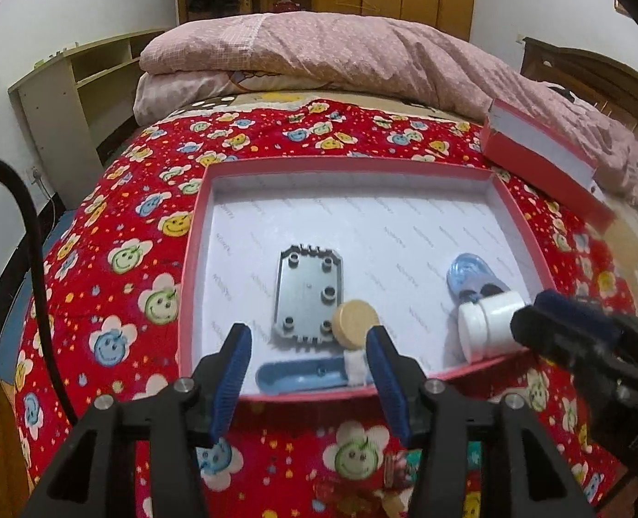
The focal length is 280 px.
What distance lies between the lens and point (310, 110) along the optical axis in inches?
16.60

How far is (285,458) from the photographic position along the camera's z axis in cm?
13.3

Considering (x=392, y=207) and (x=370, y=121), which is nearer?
(x=392, y=207)

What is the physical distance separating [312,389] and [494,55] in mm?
3000

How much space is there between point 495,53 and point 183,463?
9.979 feet

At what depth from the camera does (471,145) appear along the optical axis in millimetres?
398

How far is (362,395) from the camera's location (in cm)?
13.1

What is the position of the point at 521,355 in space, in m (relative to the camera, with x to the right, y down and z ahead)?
(0.167, 0.078, 0.177)

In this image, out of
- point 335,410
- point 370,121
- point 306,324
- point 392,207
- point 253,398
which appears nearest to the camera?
point 253,398

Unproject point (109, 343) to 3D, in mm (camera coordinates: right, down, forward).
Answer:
(-147, 60, 151)

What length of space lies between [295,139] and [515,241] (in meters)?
0.288

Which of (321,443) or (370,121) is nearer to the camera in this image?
(321,443)

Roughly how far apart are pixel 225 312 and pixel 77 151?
1255 millimetres

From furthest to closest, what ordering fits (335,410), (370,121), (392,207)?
(370,121), (392,207), (335,410)

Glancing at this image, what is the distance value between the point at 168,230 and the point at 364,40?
664 millimetres

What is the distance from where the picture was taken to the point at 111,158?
1.406 m

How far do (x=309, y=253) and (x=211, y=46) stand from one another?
61.5cm

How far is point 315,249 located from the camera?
198 mm

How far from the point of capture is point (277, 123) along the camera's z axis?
1.227 ft

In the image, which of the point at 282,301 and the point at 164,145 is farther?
the point at 164,145

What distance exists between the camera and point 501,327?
14.1 cm

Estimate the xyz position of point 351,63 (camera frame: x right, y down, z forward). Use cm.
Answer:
(8.1, -45.4, 53.6)

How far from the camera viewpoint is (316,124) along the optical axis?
1.289 ft
